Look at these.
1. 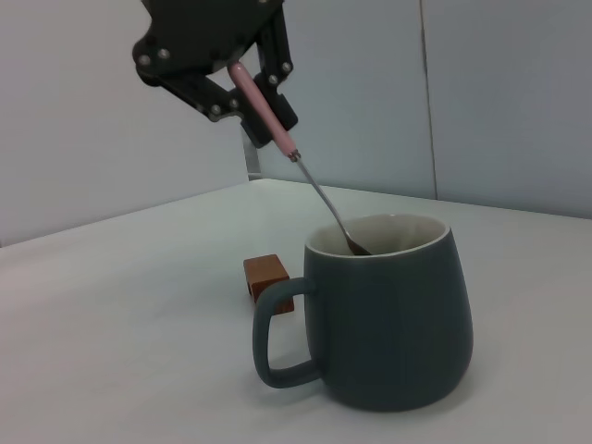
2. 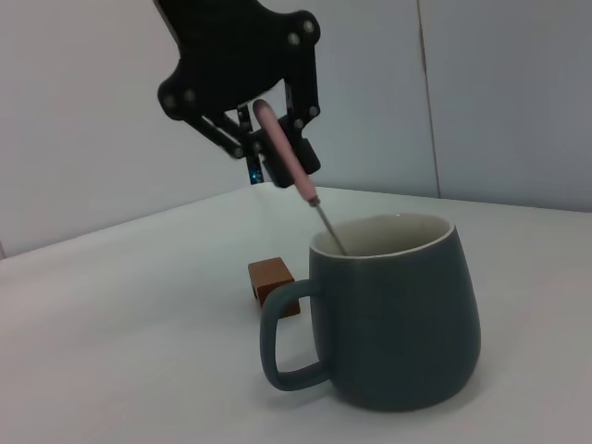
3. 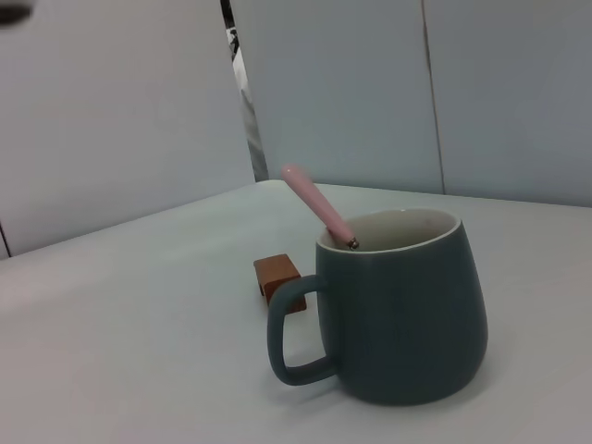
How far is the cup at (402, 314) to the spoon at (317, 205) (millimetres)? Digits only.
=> 81
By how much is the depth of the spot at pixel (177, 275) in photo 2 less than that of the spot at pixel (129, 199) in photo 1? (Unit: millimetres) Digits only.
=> 303
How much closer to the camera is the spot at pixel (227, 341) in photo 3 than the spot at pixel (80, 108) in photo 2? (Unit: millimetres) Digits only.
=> 411
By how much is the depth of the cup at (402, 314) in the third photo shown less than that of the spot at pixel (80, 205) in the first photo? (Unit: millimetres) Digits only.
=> 568
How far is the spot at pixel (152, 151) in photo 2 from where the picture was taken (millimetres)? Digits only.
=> 888
